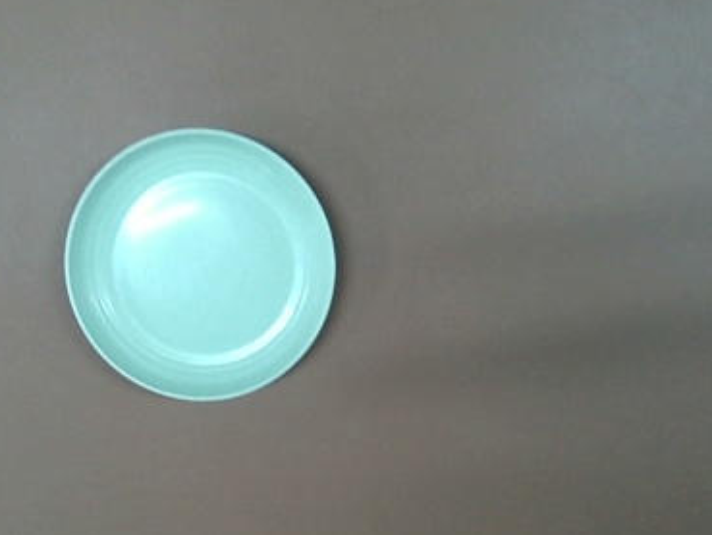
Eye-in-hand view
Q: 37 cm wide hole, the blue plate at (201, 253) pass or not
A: yes
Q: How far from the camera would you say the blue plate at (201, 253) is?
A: approximately 0.567 m
